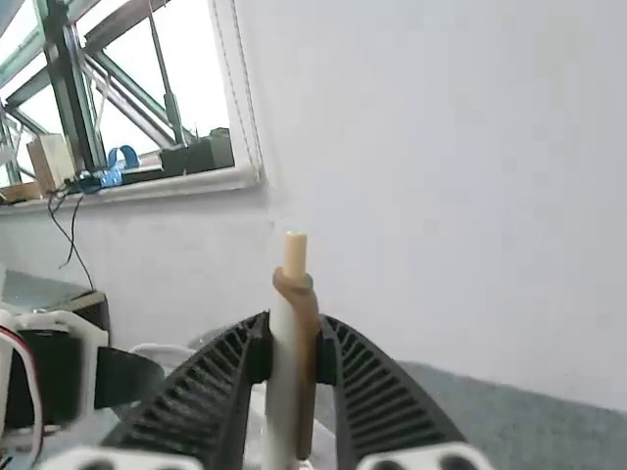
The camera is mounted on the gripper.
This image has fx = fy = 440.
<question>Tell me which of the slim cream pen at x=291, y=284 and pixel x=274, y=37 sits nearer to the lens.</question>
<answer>It looks like the slim cream pen at x=291, y=284 is nearer.</answer>
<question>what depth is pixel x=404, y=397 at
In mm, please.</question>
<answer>95 mm or so.</answer>
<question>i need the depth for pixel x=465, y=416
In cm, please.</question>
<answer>44.1 cm or so.</answer>
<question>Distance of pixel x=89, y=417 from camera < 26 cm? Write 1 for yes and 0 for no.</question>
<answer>1</answer>
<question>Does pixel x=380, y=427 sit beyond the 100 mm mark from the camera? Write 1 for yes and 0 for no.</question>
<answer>0</answer>
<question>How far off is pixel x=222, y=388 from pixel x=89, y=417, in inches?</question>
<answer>My estimate is 4.1 in.</answer>
